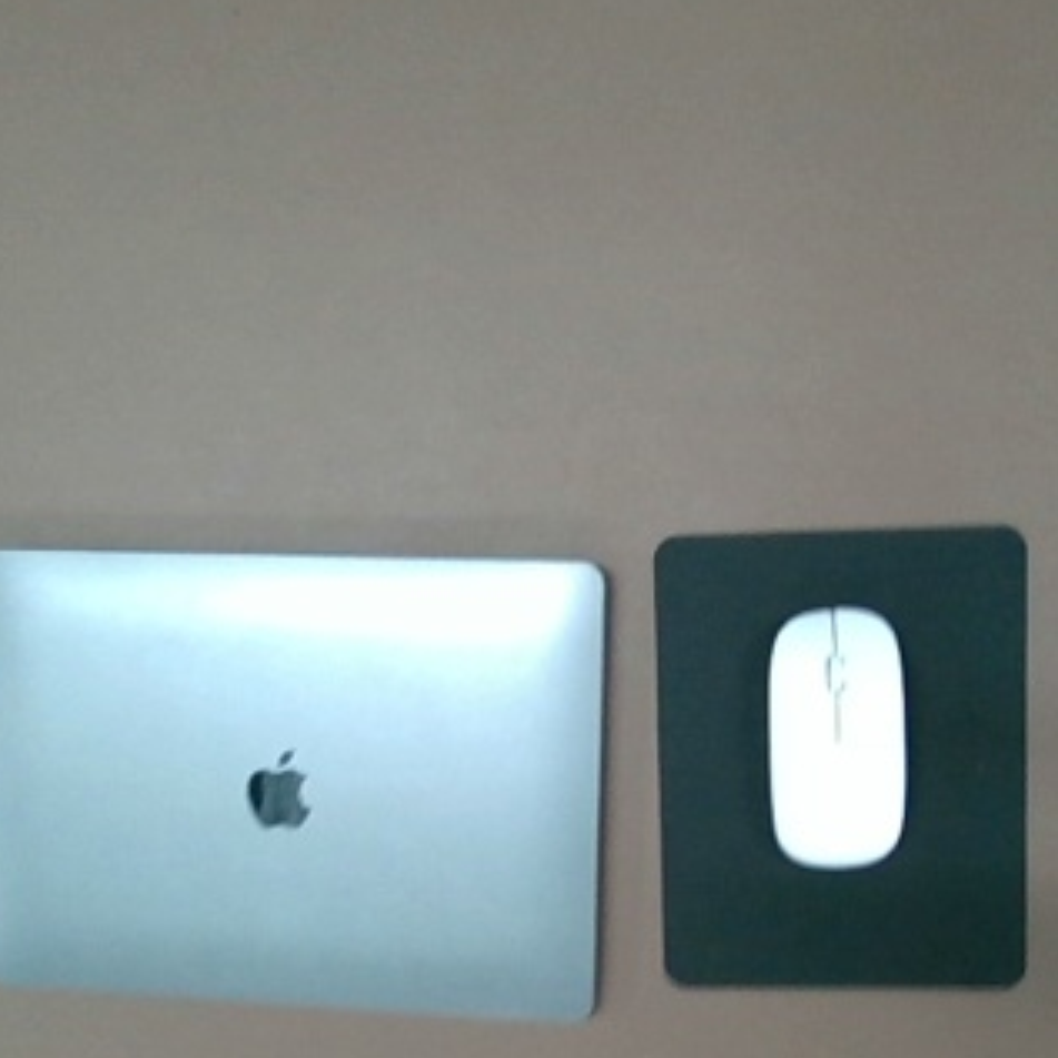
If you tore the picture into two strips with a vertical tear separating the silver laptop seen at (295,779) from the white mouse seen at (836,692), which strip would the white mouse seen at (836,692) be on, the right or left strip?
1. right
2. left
1
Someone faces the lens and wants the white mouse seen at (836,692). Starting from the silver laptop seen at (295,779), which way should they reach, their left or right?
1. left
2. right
1
